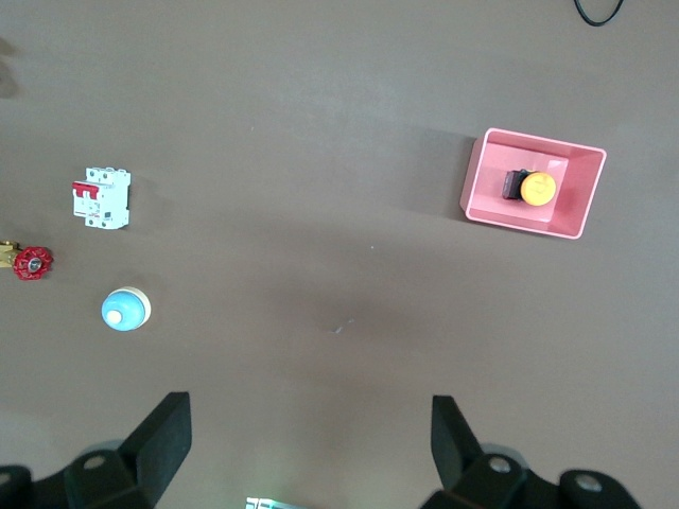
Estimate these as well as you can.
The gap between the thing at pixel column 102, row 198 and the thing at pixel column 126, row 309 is 9 centimeters.
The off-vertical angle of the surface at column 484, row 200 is 89 deg.
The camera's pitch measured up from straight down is 13 deg.
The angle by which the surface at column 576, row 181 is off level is 86 deg.
